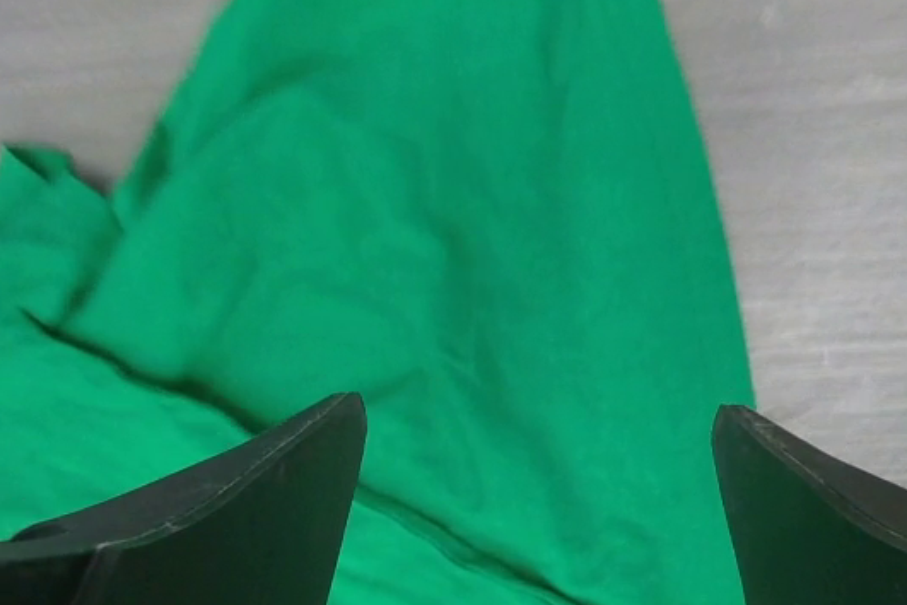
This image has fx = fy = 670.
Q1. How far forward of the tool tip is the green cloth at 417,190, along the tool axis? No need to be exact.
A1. 14 cm

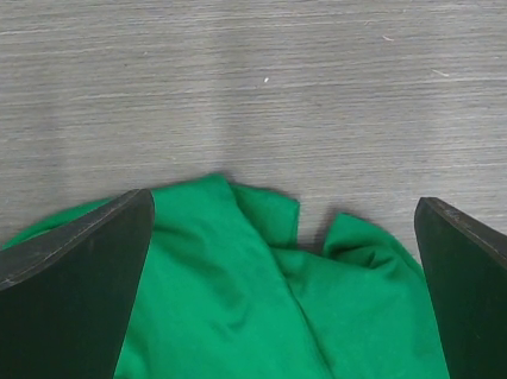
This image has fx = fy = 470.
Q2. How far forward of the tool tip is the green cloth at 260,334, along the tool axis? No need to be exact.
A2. 3 cm

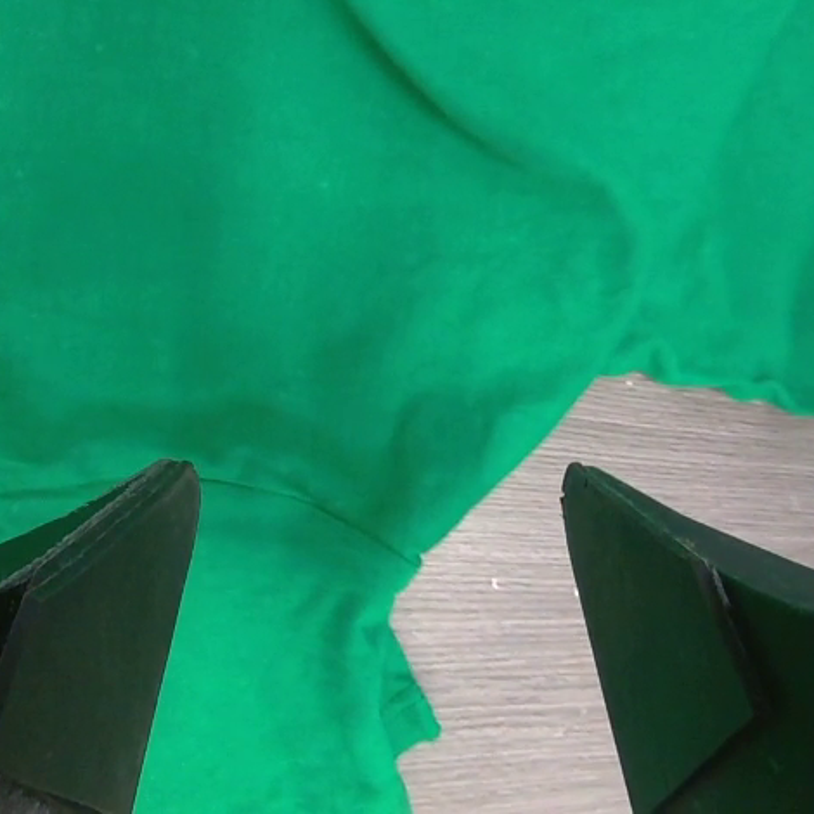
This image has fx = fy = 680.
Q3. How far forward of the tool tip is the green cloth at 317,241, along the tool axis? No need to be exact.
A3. 8 cm

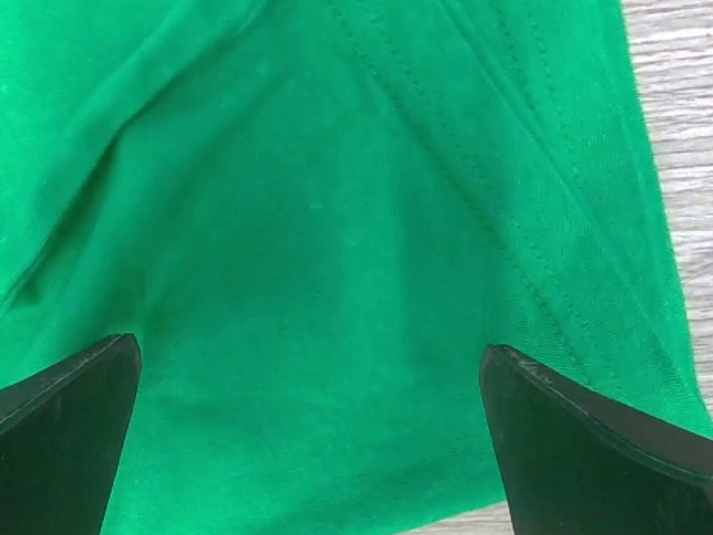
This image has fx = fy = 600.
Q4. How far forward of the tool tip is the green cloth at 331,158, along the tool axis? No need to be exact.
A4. 4 cm

